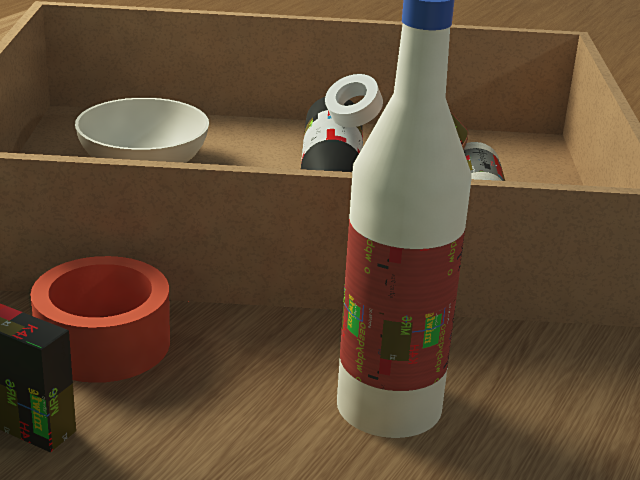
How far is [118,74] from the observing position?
1.223 meters

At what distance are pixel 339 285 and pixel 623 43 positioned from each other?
321.9 centimetres

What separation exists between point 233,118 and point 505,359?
1.669ft

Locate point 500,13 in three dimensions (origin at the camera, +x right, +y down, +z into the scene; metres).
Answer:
(0.671, -0.841, 4.090)

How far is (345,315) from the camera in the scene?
29.38 inches

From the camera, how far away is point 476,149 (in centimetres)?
106.0

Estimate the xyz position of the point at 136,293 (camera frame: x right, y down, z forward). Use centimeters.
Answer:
(-14.3, 4.2, 85.9)

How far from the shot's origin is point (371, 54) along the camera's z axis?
1.203 meters

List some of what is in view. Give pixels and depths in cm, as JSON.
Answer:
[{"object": "bowl", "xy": [142, 130], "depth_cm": 115.5}]

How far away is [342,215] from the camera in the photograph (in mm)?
860

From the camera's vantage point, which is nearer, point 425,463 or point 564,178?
point 425,463

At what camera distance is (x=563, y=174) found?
114.8cm

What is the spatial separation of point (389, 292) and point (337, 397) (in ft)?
0.390

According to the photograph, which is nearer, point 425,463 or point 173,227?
point 425,463

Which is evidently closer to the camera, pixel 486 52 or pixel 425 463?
pixel 425 463

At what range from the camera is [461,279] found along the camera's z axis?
885mm

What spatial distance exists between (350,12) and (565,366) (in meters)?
3.298

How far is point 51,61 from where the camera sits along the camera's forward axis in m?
1.218
